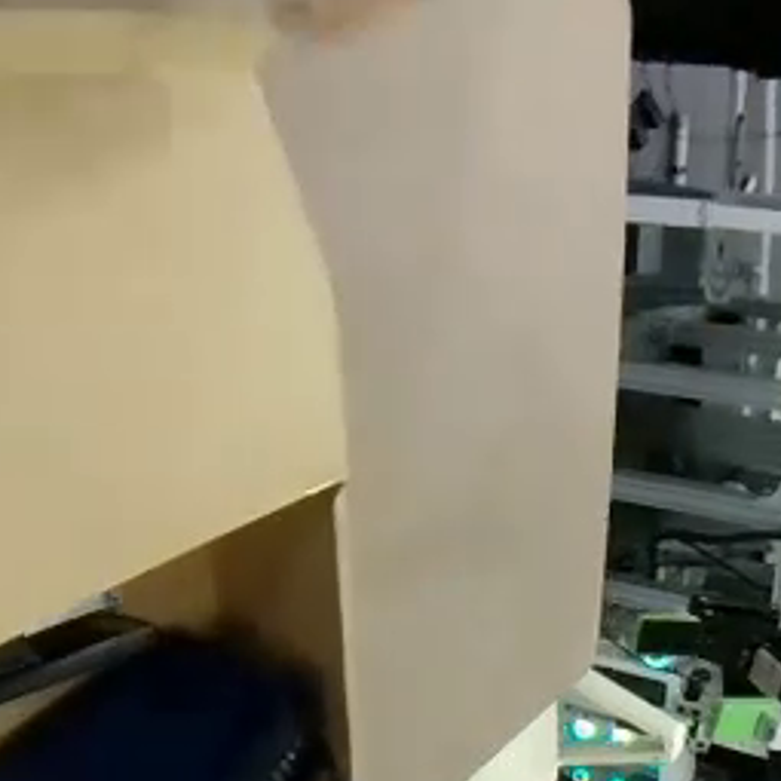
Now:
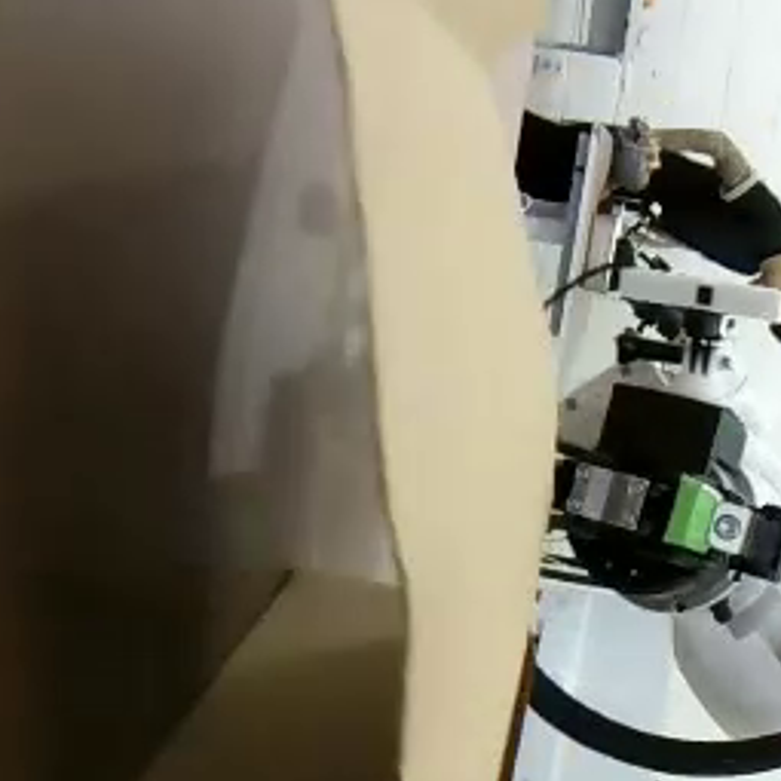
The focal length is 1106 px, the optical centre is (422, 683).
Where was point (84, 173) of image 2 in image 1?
out of view
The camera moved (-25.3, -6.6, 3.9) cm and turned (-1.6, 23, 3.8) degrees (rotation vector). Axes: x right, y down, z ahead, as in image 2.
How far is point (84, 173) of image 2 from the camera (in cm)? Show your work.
Match in image 1: out of view, so can't triangulate
Depth ≈ 16.5 cm
